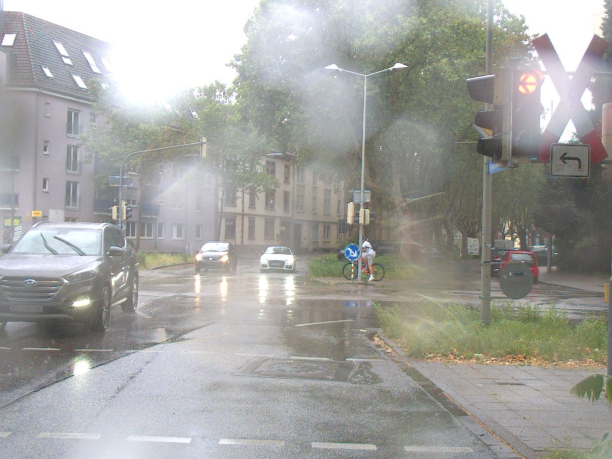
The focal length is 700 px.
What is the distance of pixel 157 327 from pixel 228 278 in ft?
56.6

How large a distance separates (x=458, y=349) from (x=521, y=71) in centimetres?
379

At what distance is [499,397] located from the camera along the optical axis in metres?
7.08

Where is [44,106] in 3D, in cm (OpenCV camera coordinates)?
(-1994, -894, 5261)

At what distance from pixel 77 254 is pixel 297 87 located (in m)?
24.9

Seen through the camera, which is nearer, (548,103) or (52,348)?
(548,103)

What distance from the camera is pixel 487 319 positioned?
11.4 meters

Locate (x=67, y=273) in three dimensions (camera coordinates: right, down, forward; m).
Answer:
(-3.60, 0.63, 10.45)

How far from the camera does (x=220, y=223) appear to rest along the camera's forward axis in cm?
6707

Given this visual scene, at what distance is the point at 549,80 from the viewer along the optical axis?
7.13 m

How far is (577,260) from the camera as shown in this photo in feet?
152

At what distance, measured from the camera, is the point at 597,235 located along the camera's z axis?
158 feet

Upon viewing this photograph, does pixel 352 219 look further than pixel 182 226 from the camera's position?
No

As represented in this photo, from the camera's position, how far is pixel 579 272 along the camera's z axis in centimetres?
4219

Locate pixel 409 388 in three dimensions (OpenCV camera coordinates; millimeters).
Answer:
(1083, 1581, 7386)

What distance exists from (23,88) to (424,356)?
49317mm

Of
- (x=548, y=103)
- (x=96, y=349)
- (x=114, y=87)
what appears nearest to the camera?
(x=548, y=103)

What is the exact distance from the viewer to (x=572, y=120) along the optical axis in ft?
23.5

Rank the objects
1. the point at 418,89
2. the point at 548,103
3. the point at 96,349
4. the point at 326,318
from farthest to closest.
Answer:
the point at 418,89 > the point at 326,318 > the point at 96,349 > the point at 548,103

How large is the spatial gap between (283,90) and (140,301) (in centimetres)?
2278

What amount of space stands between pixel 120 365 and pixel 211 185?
64.6 meters

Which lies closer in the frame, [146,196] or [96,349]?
[96,349]

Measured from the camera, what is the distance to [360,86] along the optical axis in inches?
1276
